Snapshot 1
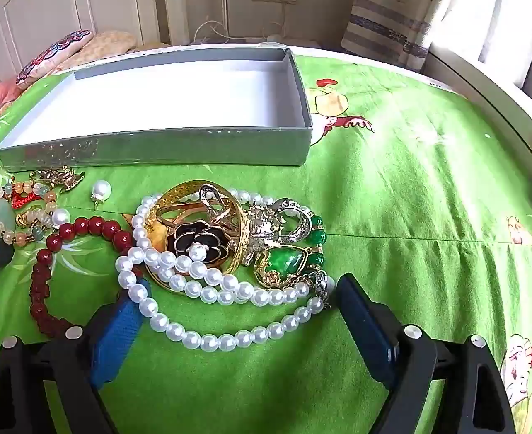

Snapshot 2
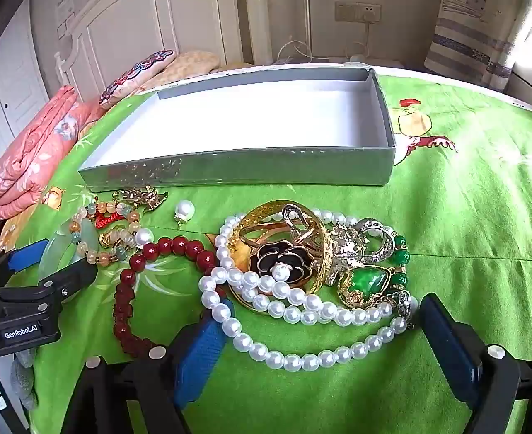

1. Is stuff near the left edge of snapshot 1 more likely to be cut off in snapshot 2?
No
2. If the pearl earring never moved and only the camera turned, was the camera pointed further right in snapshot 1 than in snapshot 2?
Yes
